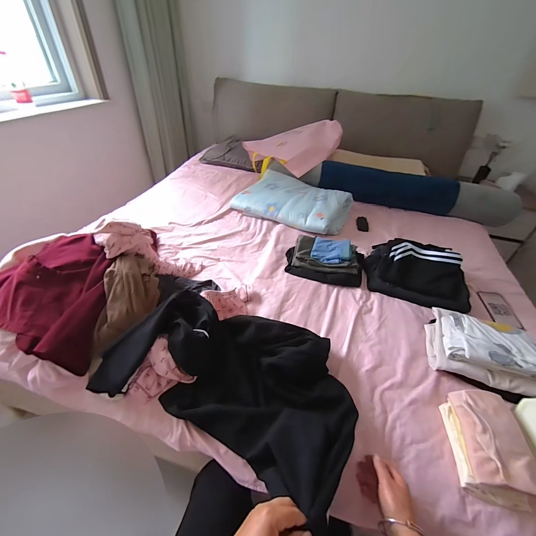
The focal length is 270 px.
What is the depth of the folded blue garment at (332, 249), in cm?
100.4
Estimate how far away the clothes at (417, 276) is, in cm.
94.3
